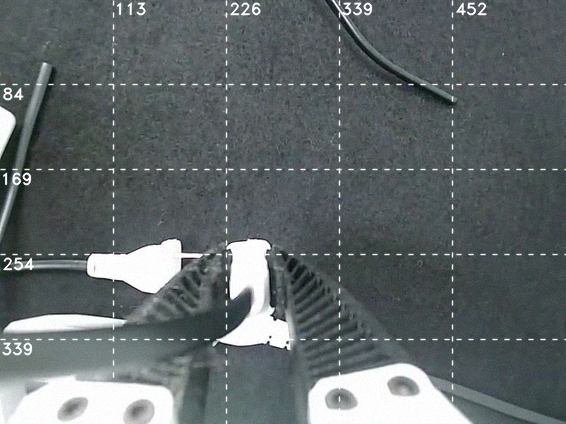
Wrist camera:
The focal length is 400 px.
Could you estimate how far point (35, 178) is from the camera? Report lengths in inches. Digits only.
7.1

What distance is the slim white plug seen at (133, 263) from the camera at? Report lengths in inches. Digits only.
6.6

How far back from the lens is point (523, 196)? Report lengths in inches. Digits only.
7.1

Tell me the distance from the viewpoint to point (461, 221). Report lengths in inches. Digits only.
7.1

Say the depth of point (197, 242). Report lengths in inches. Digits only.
7.0

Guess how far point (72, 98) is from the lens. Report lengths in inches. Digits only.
7.3

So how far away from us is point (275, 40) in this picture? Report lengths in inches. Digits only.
7.5

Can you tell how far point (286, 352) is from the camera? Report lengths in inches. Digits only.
6.7

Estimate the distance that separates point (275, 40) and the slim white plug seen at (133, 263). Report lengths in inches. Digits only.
4.8

